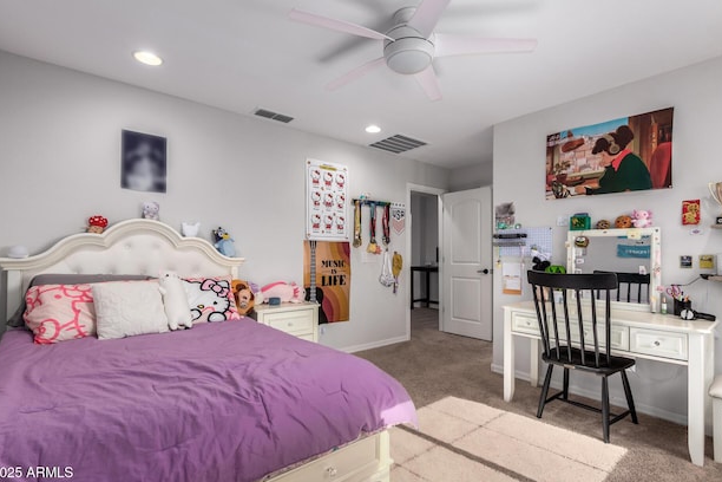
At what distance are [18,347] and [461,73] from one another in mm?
3081

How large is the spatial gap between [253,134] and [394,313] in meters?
2.70

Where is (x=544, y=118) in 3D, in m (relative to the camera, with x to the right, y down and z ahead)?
(1.65, -1.09, 3.29)

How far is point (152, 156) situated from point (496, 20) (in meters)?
2.68

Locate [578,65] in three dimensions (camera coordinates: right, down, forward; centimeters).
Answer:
(150, -120, 253)

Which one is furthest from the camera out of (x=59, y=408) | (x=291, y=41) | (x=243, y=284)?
(x=243, y=284)

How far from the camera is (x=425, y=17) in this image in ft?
5.76

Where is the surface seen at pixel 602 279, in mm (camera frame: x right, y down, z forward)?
(1443, 230, 2186)

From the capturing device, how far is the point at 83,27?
86.7 inches

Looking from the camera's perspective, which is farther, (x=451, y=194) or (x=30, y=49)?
(x=451, y=194)

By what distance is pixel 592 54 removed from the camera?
2.39 metres

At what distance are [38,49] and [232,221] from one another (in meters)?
1.72

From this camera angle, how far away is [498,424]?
2.46 m

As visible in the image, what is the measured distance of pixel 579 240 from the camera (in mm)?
2969

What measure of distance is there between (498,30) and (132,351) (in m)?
2.64

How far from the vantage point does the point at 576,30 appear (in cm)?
212

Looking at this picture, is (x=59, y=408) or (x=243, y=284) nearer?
(x=59, y=408)

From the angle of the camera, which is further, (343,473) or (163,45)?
(163,45)

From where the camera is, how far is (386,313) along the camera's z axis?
4631 millimetres

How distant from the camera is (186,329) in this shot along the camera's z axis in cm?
240

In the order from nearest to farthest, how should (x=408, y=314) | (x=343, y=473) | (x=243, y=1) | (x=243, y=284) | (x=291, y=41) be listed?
(x=343, y=473), (x=243, y=1), (x=291, y=41), (x=243, y=284), (x=408, y=314)

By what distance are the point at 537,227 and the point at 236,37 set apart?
9.21 feet

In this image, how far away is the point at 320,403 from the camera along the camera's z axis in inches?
57.4
